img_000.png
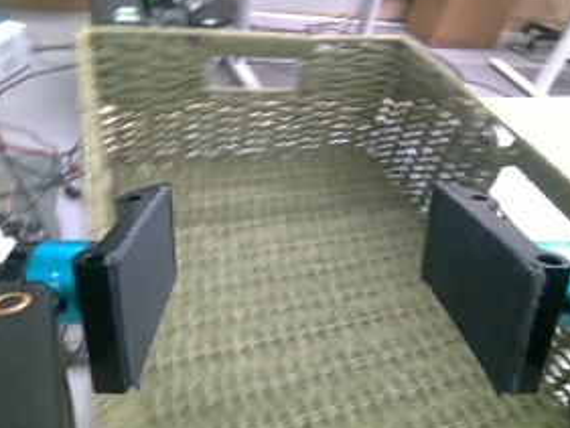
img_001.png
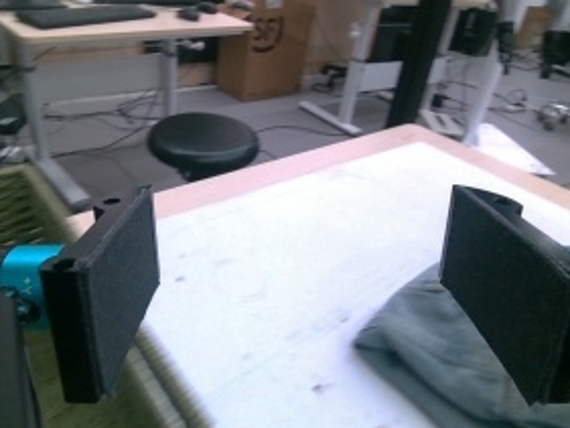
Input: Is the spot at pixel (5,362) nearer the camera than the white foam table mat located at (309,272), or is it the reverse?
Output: spot at pixel (5,362)
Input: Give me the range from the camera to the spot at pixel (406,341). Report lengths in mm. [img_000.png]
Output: 295
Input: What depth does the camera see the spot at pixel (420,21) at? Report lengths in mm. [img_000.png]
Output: 2640
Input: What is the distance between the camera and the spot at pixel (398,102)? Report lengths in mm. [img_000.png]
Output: 382
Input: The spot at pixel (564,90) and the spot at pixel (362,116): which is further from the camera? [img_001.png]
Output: spot at pixel (564,90)
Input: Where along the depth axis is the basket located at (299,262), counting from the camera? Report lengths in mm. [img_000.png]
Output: 327
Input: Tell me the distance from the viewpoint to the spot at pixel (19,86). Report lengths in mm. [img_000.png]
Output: 1538
